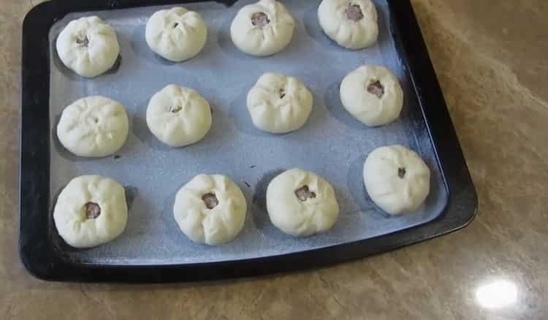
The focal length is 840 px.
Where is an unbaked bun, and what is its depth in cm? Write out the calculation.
Position in the image: (210, 210)
Endpoints: (175, 200), (245, 218)
Span in the image = √((245 − 175)² + (218 − 200)²) = 72 px
True span ≈ 6.9 cm
Distance = focal length × true span ÷ span in the image = 840 × 6.9 ÷ 72 = 80.5 cm
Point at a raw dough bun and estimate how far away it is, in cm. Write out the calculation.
Position in the image: (87, 212)
Endpoints: (60, 235), (122, 186)
Span in the image = √((122 − 60)² + (235 − 186)²) = 79 px
True span ≈ 7.5 cm
Distance = focal length × true span ÷ span in the image = 840 × 7.5 ÷ 79 = 79.7 cm
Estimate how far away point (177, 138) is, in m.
0.843
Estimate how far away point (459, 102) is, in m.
0.908
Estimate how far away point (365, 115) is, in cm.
86.3
